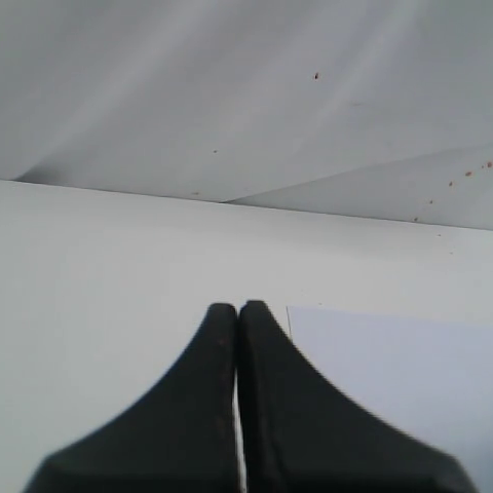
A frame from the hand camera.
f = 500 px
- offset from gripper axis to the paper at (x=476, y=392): Right 20.1 cm; down 21.0 cm.
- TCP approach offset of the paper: 25.0 cm.
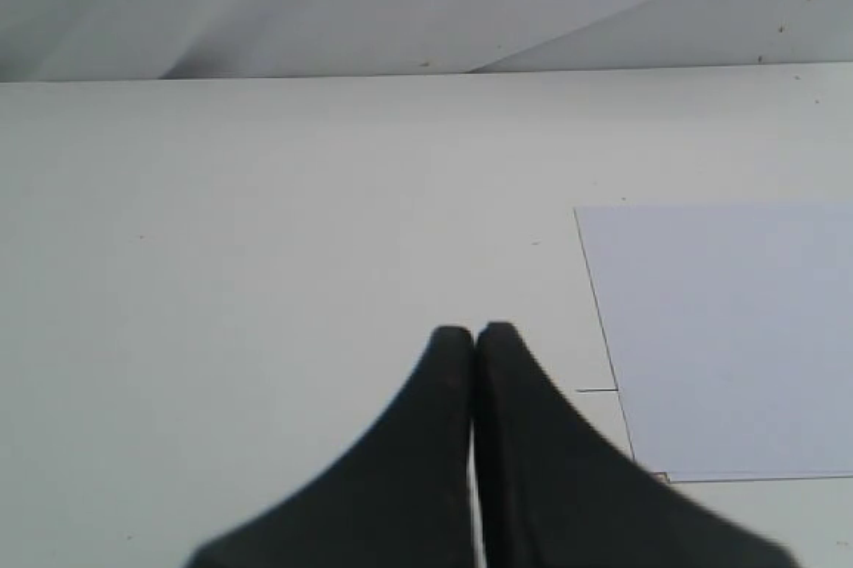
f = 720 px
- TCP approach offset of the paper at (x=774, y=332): 24.3 cm.
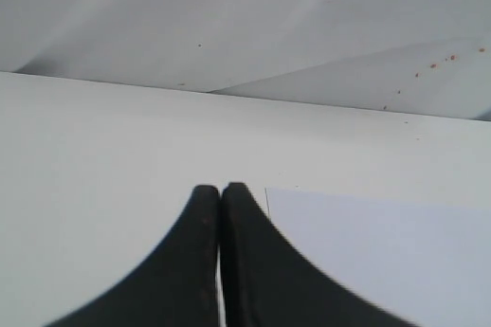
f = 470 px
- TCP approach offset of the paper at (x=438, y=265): 25.3 cm.
